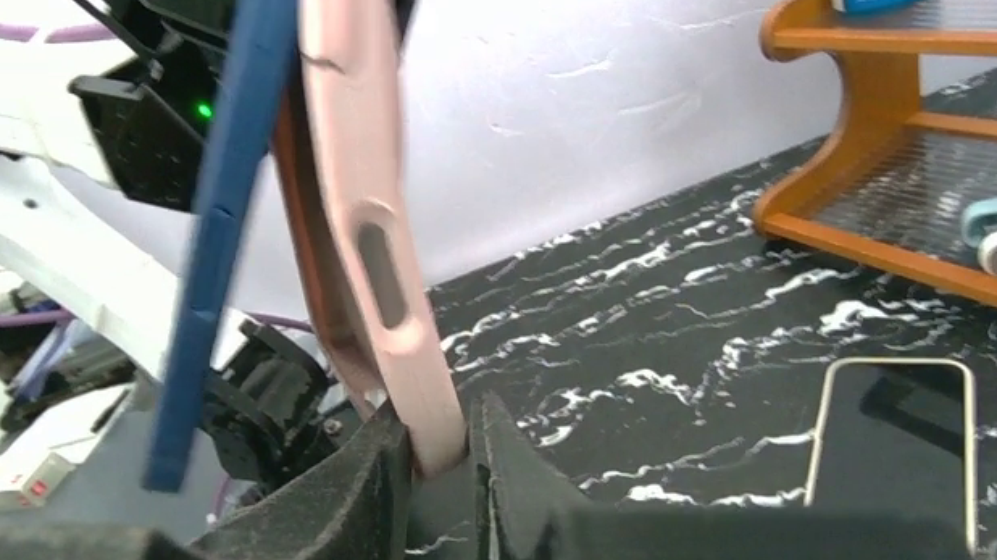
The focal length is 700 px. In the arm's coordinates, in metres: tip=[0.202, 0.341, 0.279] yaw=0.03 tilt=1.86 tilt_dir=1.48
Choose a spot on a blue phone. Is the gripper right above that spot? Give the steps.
Blue phone: pixel (215, 173)
Where the gripper would land: below the picture
Error right in the picture ≈ -0.008 m
Error up in the picture ≈ -0.018 m (measured in the arm's xy plane; from this camera angle, the point appears above the landing spot)
Picture right, in the arm's axes = (cos(yaw), sin(yaw)) = (cos(0.03), sin(0.03)) = (1.000, 0.030)
Picture up, in the arm's axes = (-sin(yaw), cos(yaw)) = (-0.030, 1.000)
Move = error right * picture right + error up * picture up = -0.008 * (1.000, 0.030) + (-0.018) * (-0.030, 1.000) = (-0.007, -0.018) m
New position = tip + move = (0.202, 0.341) + (-0.007, -0.018) = (0.195, 0.323) m
Length of the move = sqrt((-0.007)^2 + (-0.018)^2) = 0.019 m
Lined up (within 0.02 m)? 0.019 < 0.02, so yes
